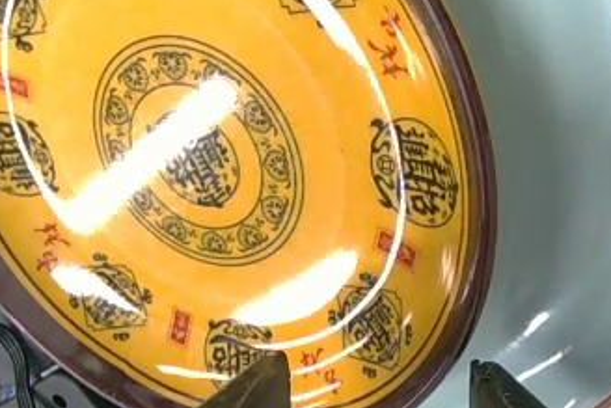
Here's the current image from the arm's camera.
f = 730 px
**How far in the gripper's pointing direction does the plate near (382, 122) lie beyond the fingertips, in cm? No need to be exact. Format: JSON**
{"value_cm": 3}

